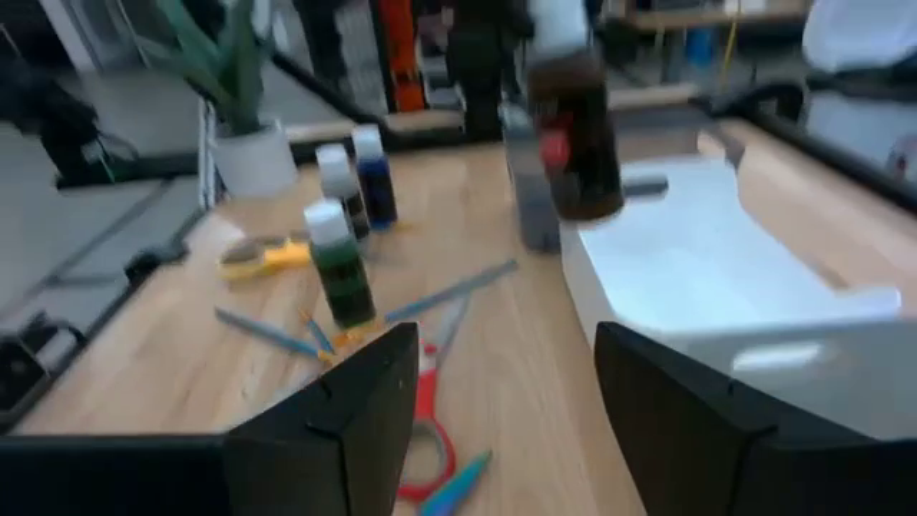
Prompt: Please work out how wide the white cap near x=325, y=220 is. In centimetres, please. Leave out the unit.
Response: 2.6

